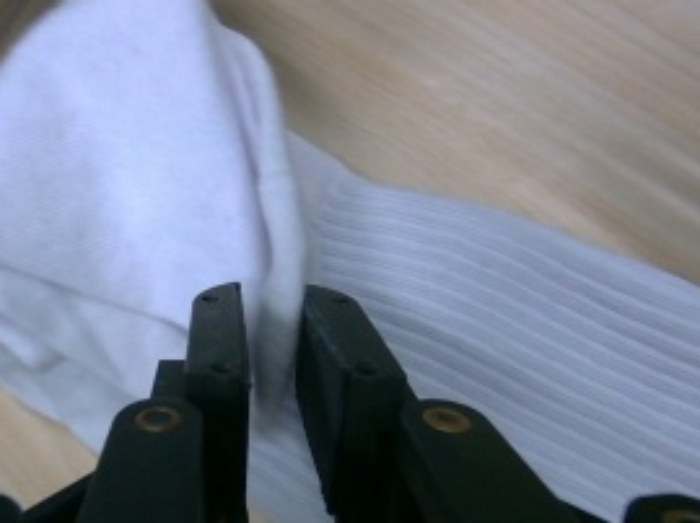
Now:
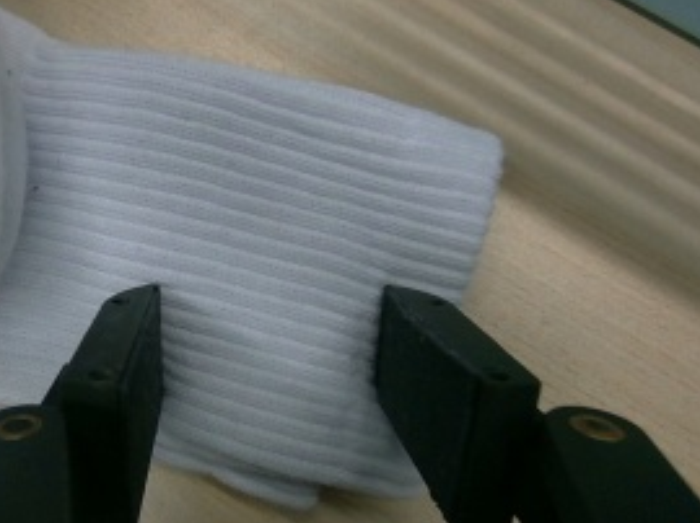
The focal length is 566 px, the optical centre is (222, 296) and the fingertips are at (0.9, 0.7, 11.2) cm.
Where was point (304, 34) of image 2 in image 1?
[615, 193]
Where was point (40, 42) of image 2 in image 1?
[344, 178]
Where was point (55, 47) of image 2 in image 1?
[359, 185]
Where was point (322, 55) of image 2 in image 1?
[633, 217]
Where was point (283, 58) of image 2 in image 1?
[588, 215]
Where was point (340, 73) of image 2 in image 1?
[649, 237]
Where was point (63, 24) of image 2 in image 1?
[367, 161]
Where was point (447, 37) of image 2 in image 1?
out of view
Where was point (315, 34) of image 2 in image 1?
[625, 194]
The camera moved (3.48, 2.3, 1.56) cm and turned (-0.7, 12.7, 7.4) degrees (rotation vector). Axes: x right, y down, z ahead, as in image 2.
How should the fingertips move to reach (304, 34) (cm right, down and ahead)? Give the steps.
Same point in image 1: (615, 193)
Lens distortion: small
With the camera's turn undone = (615, 193) rotated by (0.7, -12.7, -7.4) degrees = (438, 161)
Parallax in x = 438 - 304 = 134 px
Pixels from centre = 438 - 222 = 216 px
Depth = (focal length * move right - pixels from centre * move ahead) / parallax = (566 * 3.48 - 216 * 1.56) / 134 = (1969.68 - 336.96) / 134 = 1632.72 / 134 = 12.2 cm
Right of the camera = (x - centre x) * depth / focal length = (304 - 222) * 12.2 / 566 = 1.8 cm
Down from the camera = (y - centre y) * depth / focal length = (34 - 296) * 12.2 / 566 = -5.6 cm
Offset = (right, down, depth) - fingertips = (1.8, -5.6, 12.2) - (0.9, 0.7, 11.2) = (0.9, -6.3, 1.0) cm
If I closed now, would that point be between the fingertips? no
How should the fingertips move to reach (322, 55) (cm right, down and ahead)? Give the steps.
Same point in image 1: (633, 217)
Lens distortion: small
With the camera's turn undone = (633, 217) rotated by (0.7, -12.7, -7.4) degrees = (455, 181)
Parallax in x = 455 - 322 = 133 px
Pixels from centre = 455 - 222 = 233 px
Depth = (focal length * move right - pixels from centre * move ahead) / parallax = (566 * 3.48 - 233 * 1.56) / 133 = (1969.68 - 363.48) / 133 = 1606.2 / 133 = 12.1 cm
Right of the camera = (x - centre x) * depth / focal length = (322 - 222) * 12.1 / 566 = 2.1 cm
Down from the camera = (y - centre y) * depth / focal length = (55 - 296) * 12.1 / 566 = -5.2 cm
Offset = (right, down, depth) - fingertips = (2.1, -5.2, 12.1) - (0.9, 0.7, 11.2) = (1.2, -5.9, 0.9) cm
If I closed now, would that point be between the fingertips? no
